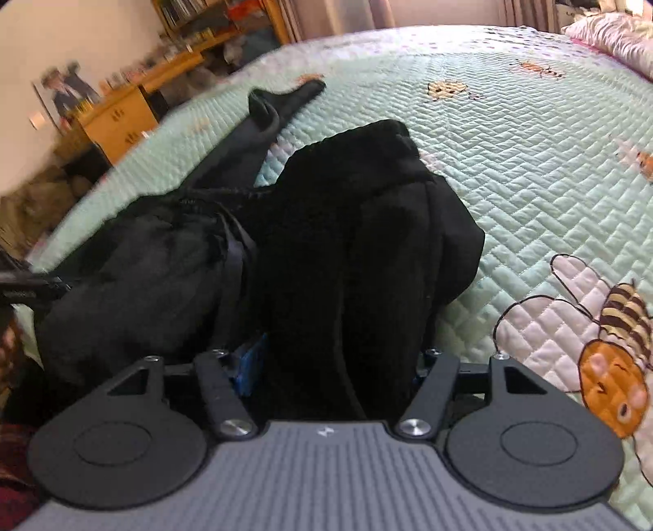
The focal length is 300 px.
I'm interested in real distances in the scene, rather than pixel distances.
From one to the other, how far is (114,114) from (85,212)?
1042 millimetres

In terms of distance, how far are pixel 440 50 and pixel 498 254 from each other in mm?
719

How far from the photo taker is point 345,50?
84.9 centimetres

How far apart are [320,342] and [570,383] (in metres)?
0.134

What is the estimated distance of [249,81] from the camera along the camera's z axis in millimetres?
855

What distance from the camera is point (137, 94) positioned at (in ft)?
4.088

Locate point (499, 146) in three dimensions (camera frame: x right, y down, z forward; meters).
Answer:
(0.177, -0.122, 0.260)

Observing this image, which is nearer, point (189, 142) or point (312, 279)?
point (312, 279)

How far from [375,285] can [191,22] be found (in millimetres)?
2790

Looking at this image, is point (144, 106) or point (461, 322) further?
point (144, 106)

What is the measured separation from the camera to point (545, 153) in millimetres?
234

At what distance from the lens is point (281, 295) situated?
0.127 m

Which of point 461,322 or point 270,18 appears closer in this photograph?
point 461,322

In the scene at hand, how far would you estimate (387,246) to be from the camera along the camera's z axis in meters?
0.112

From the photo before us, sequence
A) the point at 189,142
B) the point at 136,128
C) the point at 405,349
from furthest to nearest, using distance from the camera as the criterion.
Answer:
the point at 136,128 → the point at 189,142 → the point at 405,349

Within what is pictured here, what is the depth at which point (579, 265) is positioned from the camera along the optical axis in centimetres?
15.2

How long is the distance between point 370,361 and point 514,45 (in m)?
0.989

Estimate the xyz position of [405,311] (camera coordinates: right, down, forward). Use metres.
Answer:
(0.028, 0.017, 0.107)

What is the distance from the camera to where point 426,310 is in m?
0.112

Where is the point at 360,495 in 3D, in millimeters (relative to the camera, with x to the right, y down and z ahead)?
(6, 41, 43)

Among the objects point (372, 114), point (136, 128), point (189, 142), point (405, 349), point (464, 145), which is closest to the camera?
point (405, 349)

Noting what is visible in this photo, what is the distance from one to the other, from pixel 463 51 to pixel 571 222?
65.1 cm

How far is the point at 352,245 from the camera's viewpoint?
0.386 ft
